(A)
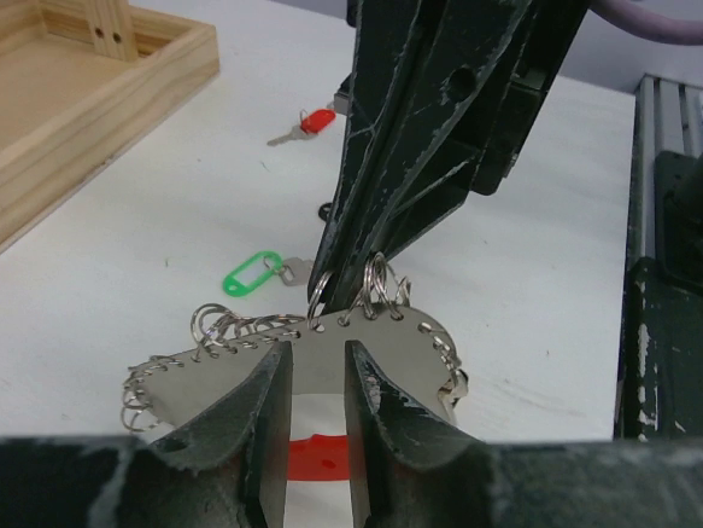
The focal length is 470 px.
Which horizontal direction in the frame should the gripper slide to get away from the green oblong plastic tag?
Right
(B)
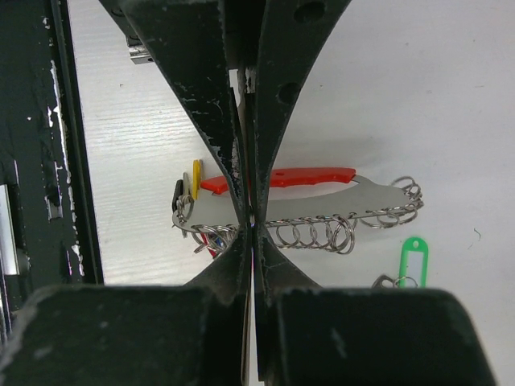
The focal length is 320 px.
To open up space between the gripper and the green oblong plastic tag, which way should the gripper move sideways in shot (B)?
Left
